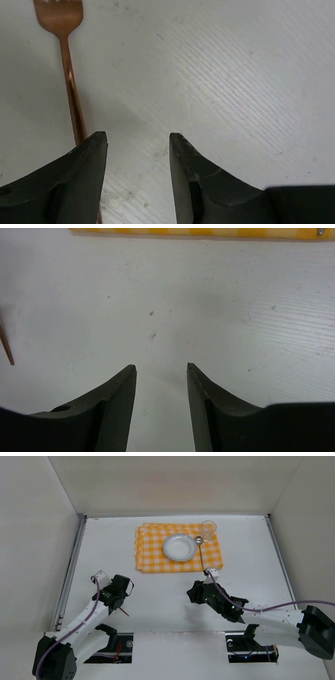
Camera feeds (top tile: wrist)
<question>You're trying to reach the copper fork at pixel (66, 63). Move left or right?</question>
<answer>Left.</answer>
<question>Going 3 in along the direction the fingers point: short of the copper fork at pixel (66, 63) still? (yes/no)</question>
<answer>No</answer>
